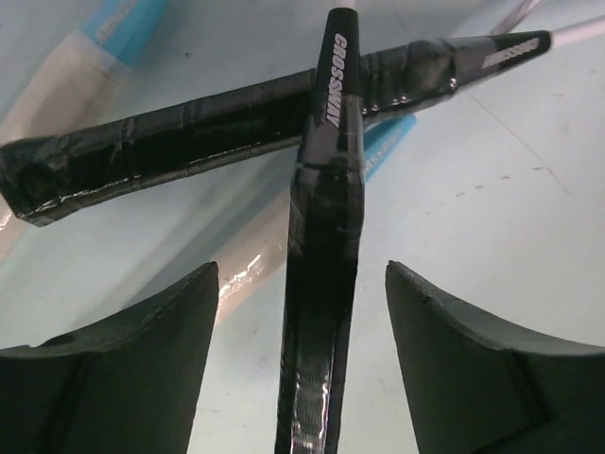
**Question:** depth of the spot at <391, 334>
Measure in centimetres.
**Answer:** 21.7 cm

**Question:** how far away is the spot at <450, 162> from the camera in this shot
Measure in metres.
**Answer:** 0.187 m

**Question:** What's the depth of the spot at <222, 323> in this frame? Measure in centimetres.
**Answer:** 19.9 cm

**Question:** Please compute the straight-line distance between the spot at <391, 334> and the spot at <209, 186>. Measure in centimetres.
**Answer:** 13.5 cm

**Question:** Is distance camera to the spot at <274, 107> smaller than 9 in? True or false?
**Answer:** True

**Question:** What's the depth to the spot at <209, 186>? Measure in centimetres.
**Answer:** 17.3 cm

